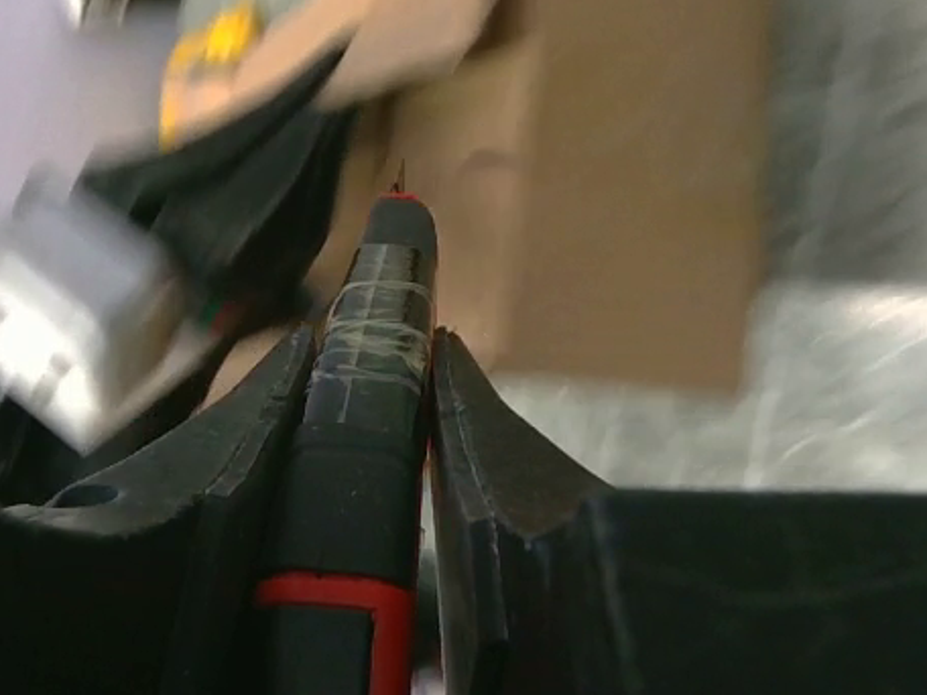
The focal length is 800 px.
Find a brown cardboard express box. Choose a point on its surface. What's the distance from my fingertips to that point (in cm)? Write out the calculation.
Where the fingertips would meet: pixel (373, 351), depth ≈ 14.9 cm
Brown cardboard express box: pixel (560, 31), depth ≈ 22.3 cm
Forward = object depth − fingertip depth = 22.3 − 14.9 = 7.4 cm
Right of the fingertips ≈ 5.0 cm
Down from the fingertips ≈ -8.0 cm
Distance = √(forward² + right² + down²) = √(7.4² + 5.0² + (-8.0)²) = 12.0 cm
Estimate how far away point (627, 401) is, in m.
0.406
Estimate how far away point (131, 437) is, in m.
0.266
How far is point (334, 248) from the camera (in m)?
0.313
